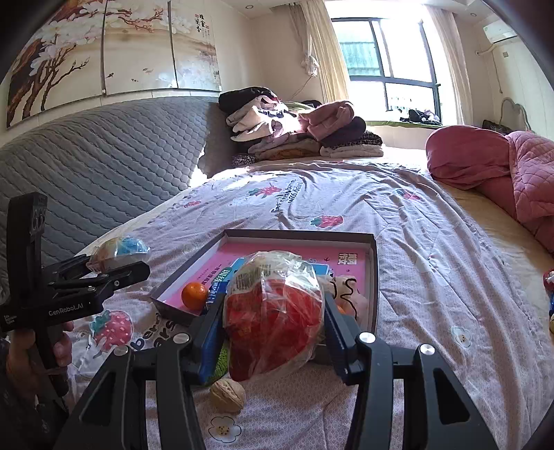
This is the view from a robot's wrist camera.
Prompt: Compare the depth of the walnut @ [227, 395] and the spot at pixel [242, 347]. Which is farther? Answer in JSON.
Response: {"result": "walnut @ [227, 395]"}

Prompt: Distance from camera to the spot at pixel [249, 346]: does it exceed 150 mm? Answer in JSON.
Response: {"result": false}

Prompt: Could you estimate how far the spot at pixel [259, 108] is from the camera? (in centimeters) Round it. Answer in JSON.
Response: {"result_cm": 123}

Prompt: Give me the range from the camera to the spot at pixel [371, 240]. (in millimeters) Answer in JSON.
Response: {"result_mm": 336}

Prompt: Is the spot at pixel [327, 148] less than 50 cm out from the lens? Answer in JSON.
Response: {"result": false}

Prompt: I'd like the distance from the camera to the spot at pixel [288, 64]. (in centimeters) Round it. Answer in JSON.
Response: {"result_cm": 205}

